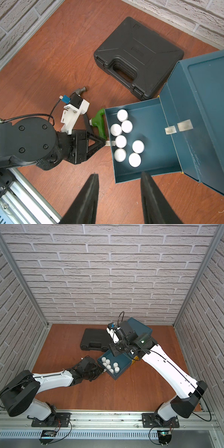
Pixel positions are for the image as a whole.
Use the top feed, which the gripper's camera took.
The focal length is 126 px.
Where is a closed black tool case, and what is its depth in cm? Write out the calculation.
Pixel: (138, 56)
Edges: (118, 82), (155, 32)
Size in the image = sqrt((155 - 118)^2 + (82 - 32)^2) = 62 px
Physical size ≈ 19.8 cm
Depth = focal length * physical size / size in the image = 126 * 19.8 / 62 = 40.2 cm
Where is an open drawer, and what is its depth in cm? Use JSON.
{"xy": [156, 126], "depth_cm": 39.1}
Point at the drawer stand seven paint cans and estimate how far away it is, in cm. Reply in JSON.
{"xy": [120, 141], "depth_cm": 35.9}
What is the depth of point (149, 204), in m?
0.076
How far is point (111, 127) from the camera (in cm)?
37.0
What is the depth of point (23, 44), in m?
0.510
